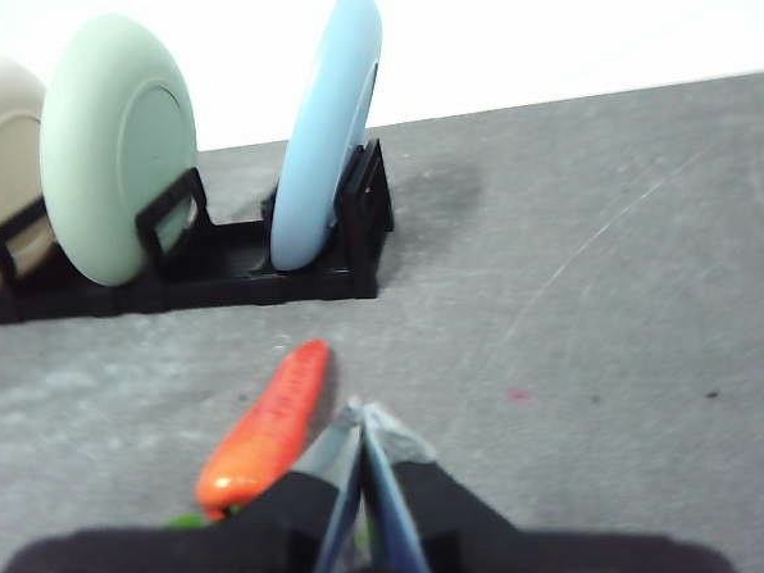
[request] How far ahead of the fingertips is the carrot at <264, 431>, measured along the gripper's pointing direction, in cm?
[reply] Roughly 11.7 centimeters ahead of the tips.
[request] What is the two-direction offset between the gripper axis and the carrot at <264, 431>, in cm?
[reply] Move the gripper 4.6 centimeters left and 8.1 centimeters down.
